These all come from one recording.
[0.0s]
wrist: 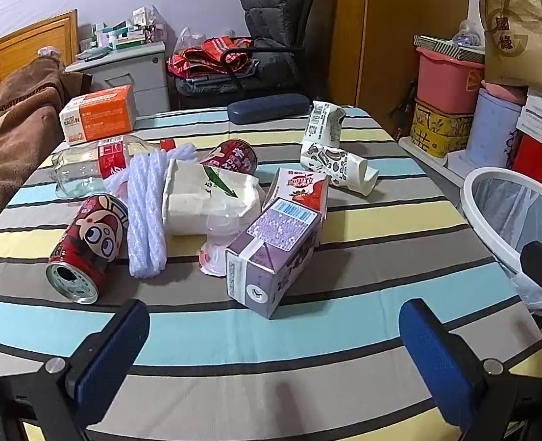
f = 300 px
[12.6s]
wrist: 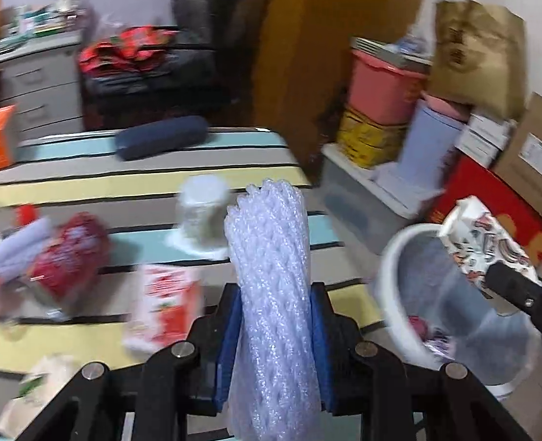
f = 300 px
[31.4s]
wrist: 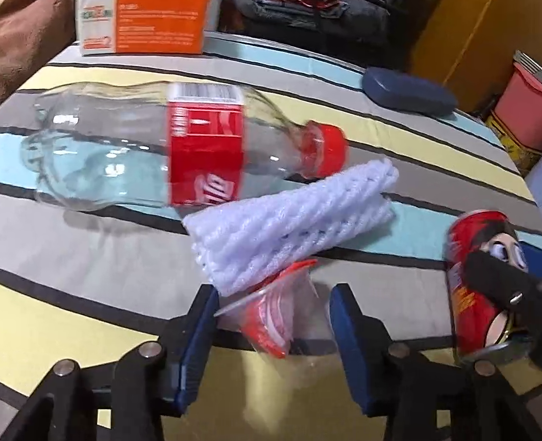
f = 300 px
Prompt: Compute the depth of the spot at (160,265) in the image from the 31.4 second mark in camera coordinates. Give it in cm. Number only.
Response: 12.9

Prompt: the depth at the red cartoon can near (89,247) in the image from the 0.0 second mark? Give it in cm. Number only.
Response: 19.3

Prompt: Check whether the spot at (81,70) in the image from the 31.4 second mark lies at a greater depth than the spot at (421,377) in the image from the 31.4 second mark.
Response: yep

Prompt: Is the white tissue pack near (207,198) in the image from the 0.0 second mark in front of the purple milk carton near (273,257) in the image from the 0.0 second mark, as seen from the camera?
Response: nope

